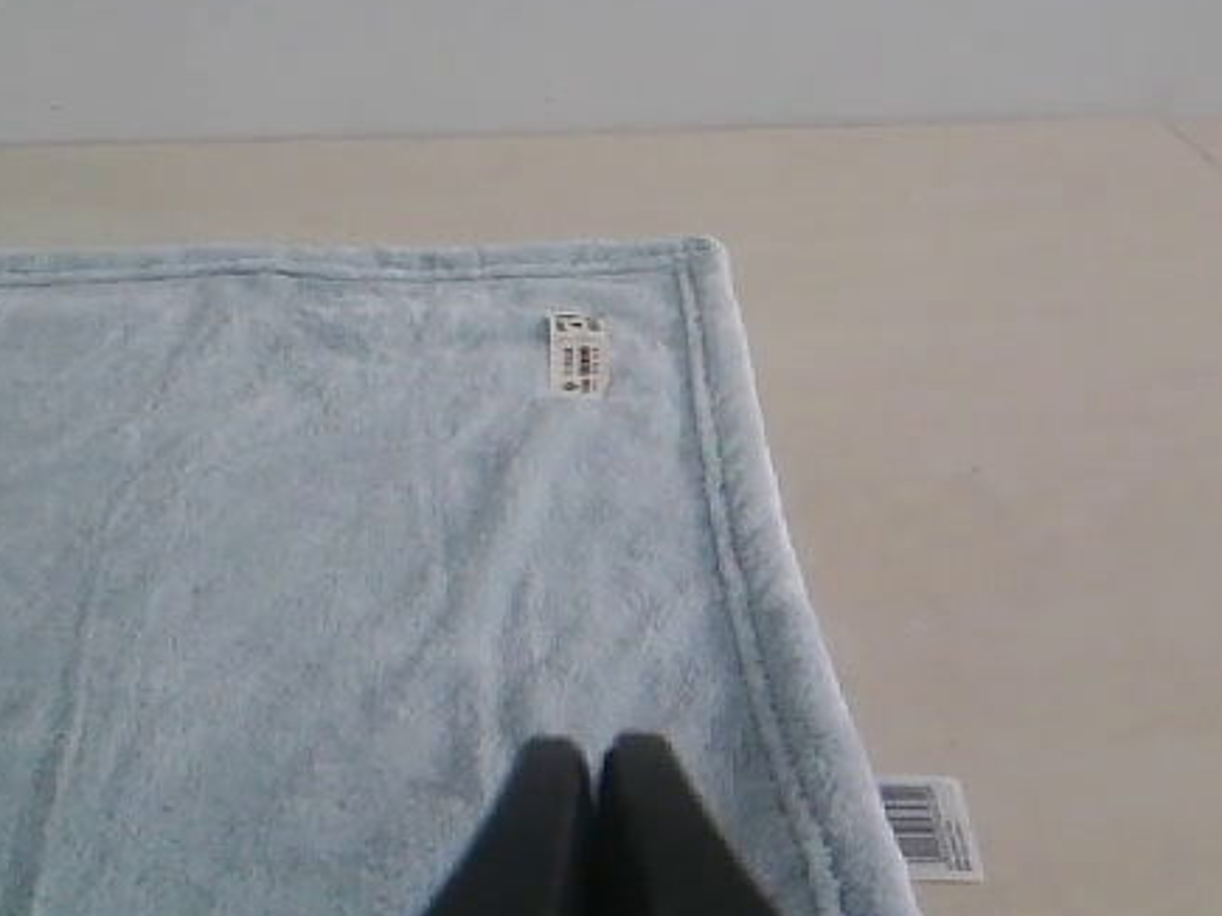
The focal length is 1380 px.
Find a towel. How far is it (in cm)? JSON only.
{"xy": [158, 588], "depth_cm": 38.6}
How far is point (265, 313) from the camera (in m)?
0.510
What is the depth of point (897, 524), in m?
0.422
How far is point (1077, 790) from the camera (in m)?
0.339
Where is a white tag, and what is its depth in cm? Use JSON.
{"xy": [928, 813], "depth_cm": 33.2}
